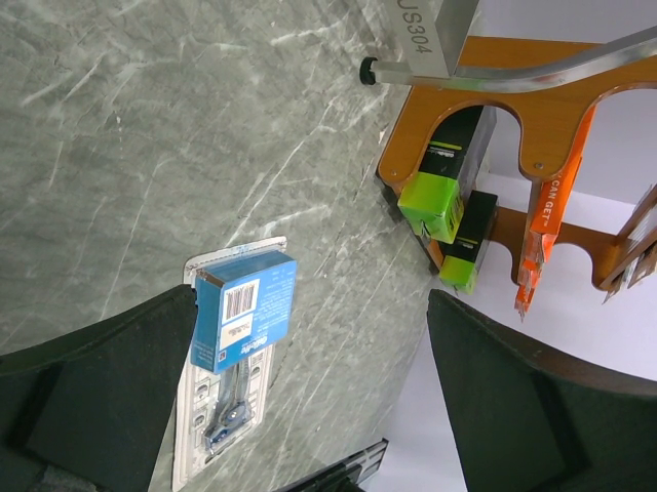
Does point x=42, y=47 lie beyond 8cm of the camera? Answer yes or no.
Yes.

Does point x=51, y=300 lie beyond 40cm of the camera? Answer yes or no.
No.

Does point x=528, y=424 lie beyond 10cm of the camera? Answer yes or no.
No.

Does point x=331, y=202 lie beyond 22cm of the camera? Answer yes or no.
Yes.

Does point x=349, y=38 lie beyond 20cm of the camera? Answer yes or no.
Yes.

Does point x=64, y=134 lie beyond 11cm of the camera? Answer yes or no.
Yes.

